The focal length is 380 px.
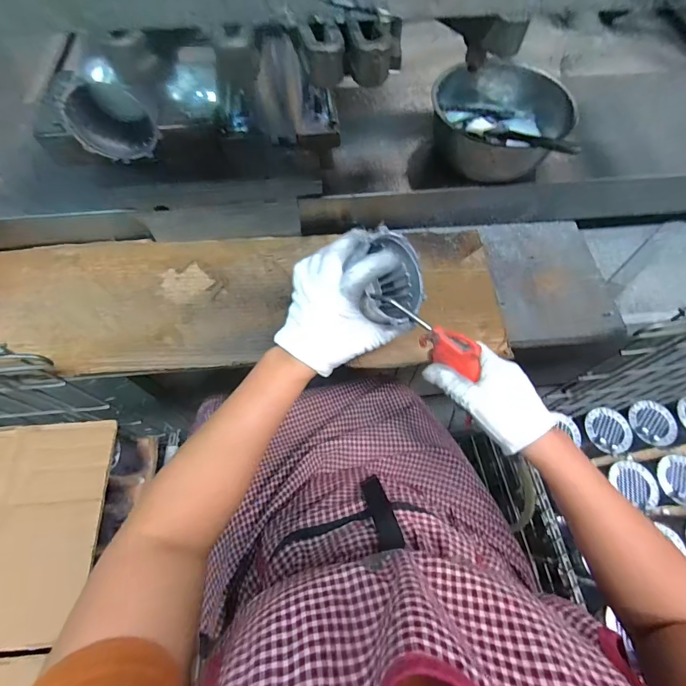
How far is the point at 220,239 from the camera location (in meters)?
0.55

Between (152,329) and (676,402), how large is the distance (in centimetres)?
93.5

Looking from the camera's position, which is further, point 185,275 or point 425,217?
point 425,217

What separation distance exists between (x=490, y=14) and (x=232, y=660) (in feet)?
1.57

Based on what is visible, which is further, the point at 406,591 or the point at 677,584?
the point at 677,584

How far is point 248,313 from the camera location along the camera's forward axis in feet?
1.66

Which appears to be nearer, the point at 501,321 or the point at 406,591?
the point at 406,591

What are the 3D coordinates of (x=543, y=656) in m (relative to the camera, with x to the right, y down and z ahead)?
(0.114, 0.178, 0.214)

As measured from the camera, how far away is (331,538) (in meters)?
0.42

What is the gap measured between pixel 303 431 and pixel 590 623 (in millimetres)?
414

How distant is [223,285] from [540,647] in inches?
19.09

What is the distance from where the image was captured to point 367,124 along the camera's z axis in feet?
1.97

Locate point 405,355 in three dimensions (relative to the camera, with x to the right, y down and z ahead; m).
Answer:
(0.078, 0.016, 0.466)

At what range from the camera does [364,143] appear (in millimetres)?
585

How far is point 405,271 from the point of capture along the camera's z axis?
0.43 m

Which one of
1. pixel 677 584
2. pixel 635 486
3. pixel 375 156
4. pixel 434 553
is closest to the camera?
pixel 677 584

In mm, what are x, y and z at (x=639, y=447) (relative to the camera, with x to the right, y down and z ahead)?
(558, 196, 708)

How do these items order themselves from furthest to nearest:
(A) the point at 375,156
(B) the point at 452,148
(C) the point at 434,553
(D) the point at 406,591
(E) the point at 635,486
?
(E) the point at 635,486, (A) the point at 375,156, (B) the point at 452,148, (C) the point at 434,553, (D) the point at 406,591

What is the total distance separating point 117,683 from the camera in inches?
7.88

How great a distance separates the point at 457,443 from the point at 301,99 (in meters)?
0.55

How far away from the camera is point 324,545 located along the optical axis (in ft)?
1.36

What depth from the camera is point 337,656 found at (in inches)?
8.66

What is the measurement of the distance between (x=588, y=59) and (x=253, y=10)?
100.8 centimetres
